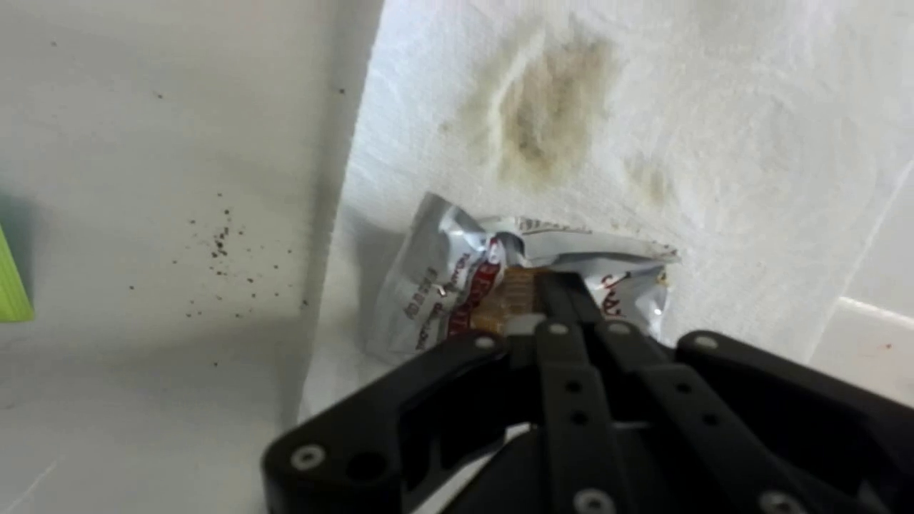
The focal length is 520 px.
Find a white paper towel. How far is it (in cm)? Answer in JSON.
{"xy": [744, 165], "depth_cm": 17.5}
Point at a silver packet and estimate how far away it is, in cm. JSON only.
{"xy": [468, 263], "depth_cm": 17.2}
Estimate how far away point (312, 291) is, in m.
0.177
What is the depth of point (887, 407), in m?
0.098
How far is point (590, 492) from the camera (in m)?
0.070
